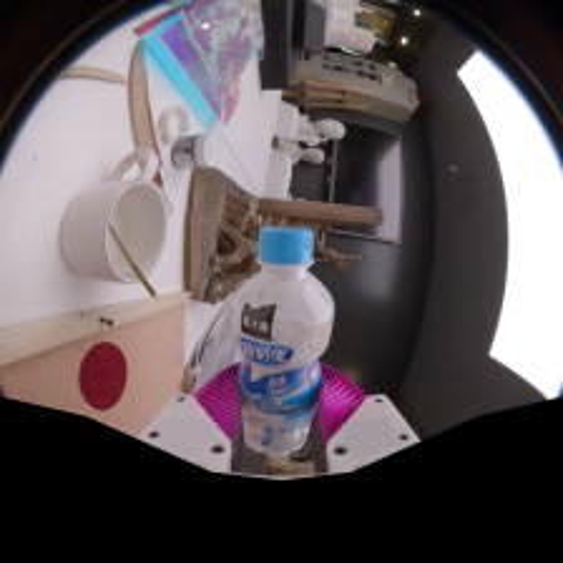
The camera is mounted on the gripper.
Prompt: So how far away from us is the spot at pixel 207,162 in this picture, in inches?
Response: It's about 10.7 in away.

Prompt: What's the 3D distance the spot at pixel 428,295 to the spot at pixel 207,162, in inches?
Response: Roughly 116.8 in in a straight line.

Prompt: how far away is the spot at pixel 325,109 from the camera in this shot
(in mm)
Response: Roughly 2178 mm from the viewpoint.

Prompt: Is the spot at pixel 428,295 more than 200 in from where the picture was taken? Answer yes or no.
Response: no

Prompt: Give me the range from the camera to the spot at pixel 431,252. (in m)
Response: Looks like 2.364 m.

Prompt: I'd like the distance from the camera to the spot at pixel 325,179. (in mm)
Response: Around 2324 mm.

